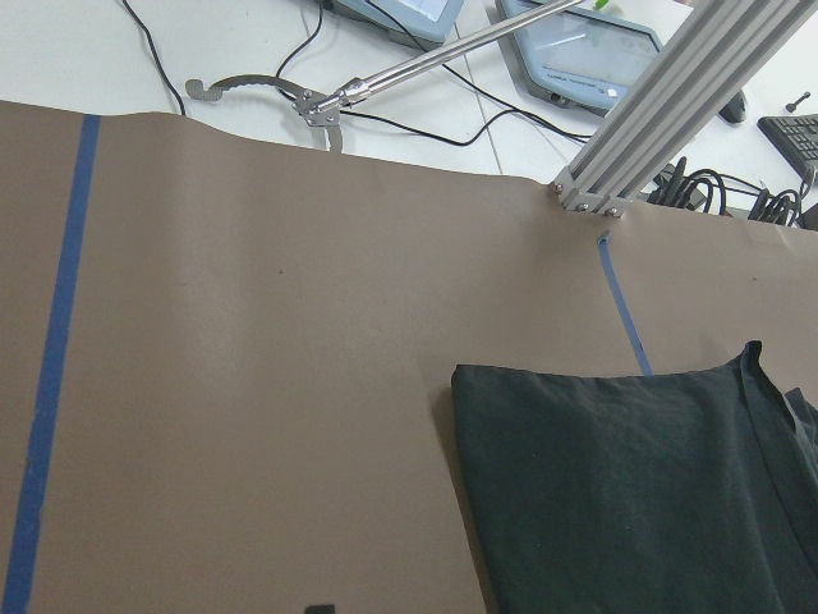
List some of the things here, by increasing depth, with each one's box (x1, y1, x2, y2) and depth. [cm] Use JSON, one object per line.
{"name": "dark green cloth", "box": [452, 342, 818, 614], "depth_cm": 40.9}
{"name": "metal clamp arm", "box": [311, 0, 582, 114], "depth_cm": 63.0}
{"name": "black keyboard", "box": [758, 115, 818, 178], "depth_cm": 101.1}

